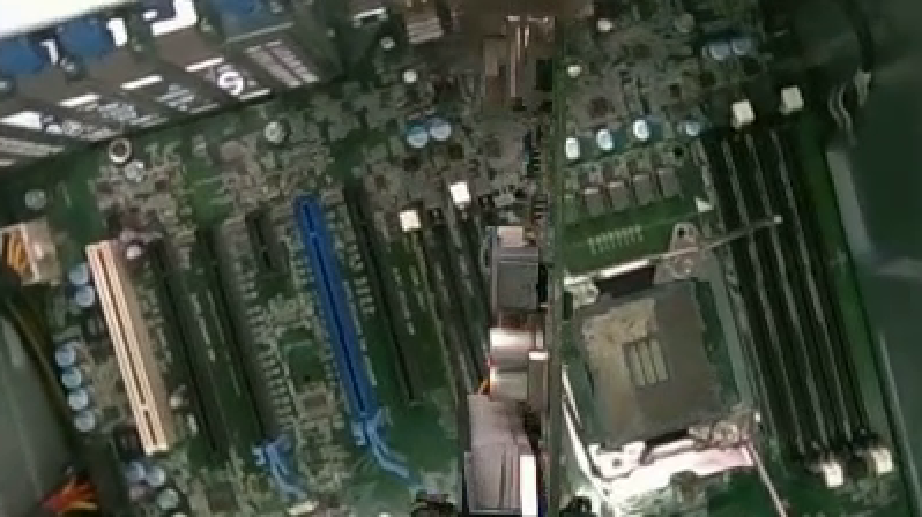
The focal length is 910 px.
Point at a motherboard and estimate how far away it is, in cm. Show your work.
Position in the image: (271, 296)
Endpoints: (82, 434), (852, 277)
Apparent span = √((852 − 82)² + (434 − 277)²) = 786 px
Physical span ≈ 31.9 cm
Distance from the camera = focal length × physical span ÷ apparent span = 910 × 31.9 ÷ 786 = 36.9 cm
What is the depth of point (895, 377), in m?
0.360
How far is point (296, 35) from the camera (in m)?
0.270
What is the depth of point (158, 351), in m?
0.366
